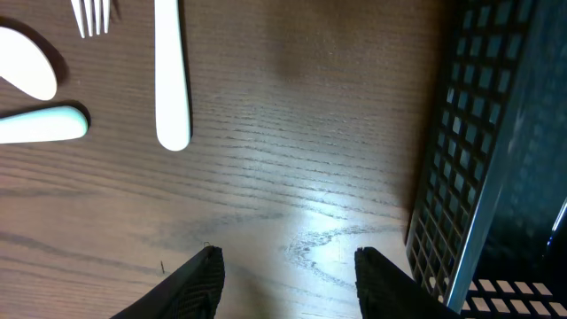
Q: fingertip offset to the long handle at (172, 100) in gripper frame?
7.1 centimetres to the left, 2.6 centimetres up and 10.8 centimetres forward.

In the gripper's own frame, where vertically is the white handle at (58, 123) compared with the gripper's line of pointing?
1.1 centimetres up.

Along the gripper's forward direction, how far do the fingertips have left to the white handle at (58, 123)?
Roughly 10.9 centimetres.

Sideways distance, fingertips to the white handle at (58, 123)?
15.1 centimetres to the left.

